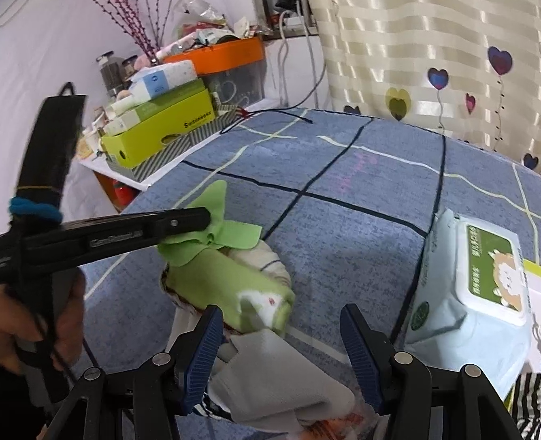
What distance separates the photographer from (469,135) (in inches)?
15.84

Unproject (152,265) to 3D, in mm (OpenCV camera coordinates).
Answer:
(-145, 53, 276)

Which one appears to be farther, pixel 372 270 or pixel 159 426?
pixel 372 270

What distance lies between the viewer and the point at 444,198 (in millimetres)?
273

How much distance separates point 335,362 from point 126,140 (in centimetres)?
55.0

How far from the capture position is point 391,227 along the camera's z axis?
0.251 m

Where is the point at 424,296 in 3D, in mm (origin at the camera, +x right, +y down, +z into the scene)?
(119, 57, 160)

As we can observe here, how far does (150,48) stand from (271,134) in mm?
668

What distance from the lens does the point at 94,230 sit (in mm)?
103

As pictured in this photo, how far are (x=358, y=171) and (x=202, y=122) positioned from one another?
45.7 cm

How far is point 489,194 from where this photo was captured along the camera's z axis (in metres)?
0.264

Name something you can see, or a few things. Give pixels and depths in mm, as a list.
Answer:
- grey folded cloth (281, 379): 105 mm

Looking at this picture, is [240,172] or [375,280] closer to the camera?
[375,280]

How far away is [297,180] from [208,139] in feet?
1.002

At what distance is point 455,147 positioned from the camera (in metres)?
0.362

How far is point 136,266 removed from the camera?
28.0cm

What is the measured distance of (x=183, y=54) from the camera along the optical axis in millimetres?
538

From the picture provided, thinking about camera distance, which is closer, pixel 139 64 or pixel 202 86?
pixel 202 86
